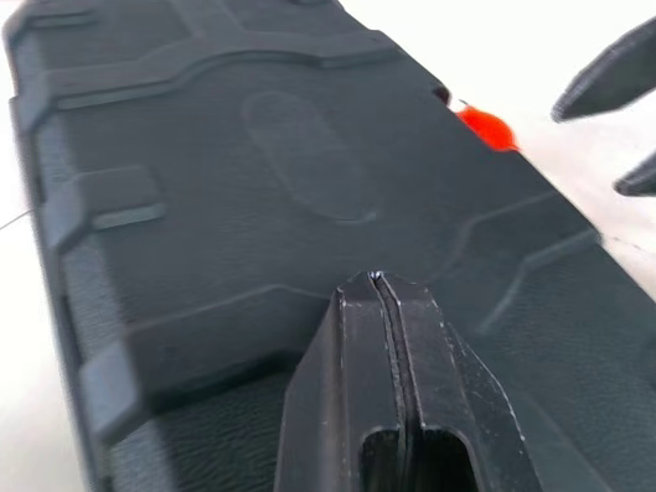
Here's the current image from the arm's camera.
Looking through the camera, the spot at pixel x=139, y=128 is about 12.7 centimetres away.
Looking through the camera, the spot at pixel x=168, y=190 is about 11.4 centimetres away.
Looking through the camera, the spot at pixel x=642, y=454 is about 9.9 centimetres away.
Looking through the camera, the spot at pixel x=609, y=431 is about 10.0 centimetres away.
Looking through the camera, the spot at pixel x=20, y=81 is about 15.1 centimetres away.
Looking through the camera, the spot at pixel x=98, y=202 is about 10.8 centimetres away.
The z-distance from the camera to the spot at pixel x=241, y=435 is 8.1 centimetres.
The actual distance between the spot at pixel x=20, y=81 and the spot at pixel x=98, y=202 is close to 7.3 centimetres.
